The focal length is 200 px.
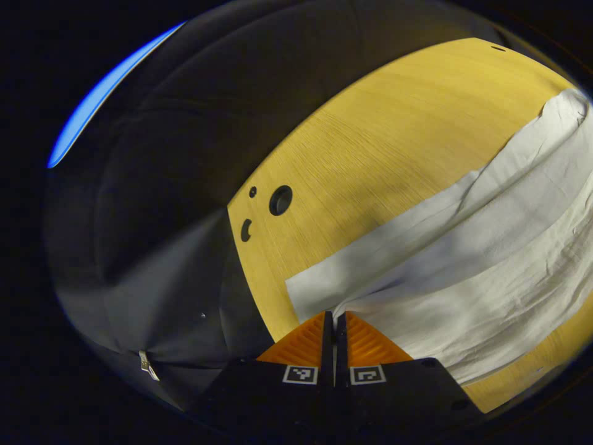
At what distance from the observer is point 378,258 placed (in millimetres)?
188

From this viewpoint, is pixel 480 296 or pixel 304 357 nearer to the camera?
pixel 304 357

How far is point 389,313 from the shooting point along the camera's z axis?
5.82 inches

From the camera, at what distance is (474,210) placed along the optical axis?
0.13 metres

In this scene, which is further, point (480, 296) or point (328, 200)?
point (328, 200)

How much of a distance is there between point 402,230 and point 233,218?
35.7 centimetres

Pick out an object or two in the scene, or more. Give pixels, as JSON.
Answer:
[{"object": "yellow wooden table", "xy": [385, 123]}]

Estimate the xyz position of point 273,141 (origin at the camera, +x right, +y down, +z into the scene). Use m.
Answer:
(-0.052, -0.185, 0.373)

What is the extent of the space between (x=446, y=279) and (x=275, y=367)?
154mm

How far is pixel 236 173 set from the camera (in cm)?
39.4

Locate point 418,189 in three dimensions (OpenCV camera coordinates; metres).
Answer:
(0.127, -0.041, 0.177)

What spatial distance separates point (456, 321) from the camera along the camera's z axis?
0.360ft

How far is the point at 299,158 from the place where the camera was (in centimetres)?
33.4

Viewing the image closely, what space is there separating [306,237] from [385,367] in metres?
0.22

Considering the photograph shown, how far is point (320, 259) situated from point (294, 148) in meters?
0.24

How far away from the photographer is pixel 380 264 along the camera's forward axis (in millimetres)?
185

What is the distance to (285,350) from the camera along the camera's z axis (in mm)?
82

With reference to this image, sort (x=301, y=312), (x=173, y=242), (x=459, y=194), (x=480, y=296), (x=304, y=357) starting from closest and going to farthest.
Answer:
1. (x=304, y=357)
2. (x=480, y=296)
3. (x=459, y=194)
4. (x=301, y=312)
5. (x=173, y=242)
